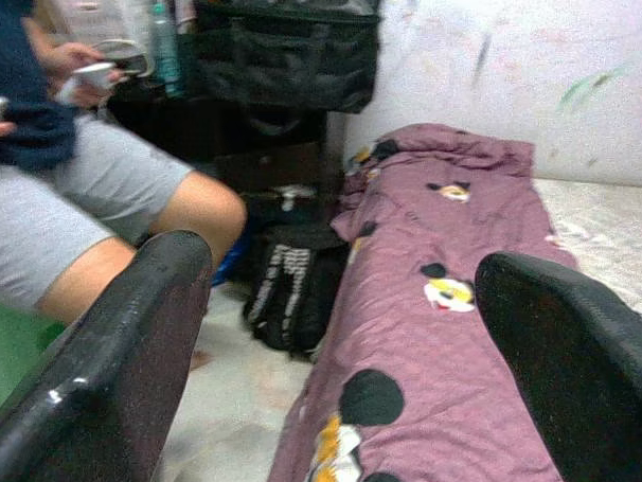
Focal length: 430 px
1. is point (134, 432) behind point (468, 442) depth-wise
no
2. Need depth of point (284, 197) from the camera. Round it. Spell it out.
one hundred sixteen centimetres
3. depth from camera for point (198, 317)
Round it. Spell it out.
ten centimetres
4. Estimate how far from the lens point (469, 83) is. Round it. Spell it out.
one hundred twenty-nine centimetres
5. I need to know: is point (148, 178) over 150 centimetres from the camera?
no
6. Check: point (500, 438) nearer than 110 centimetres to camera?
yes
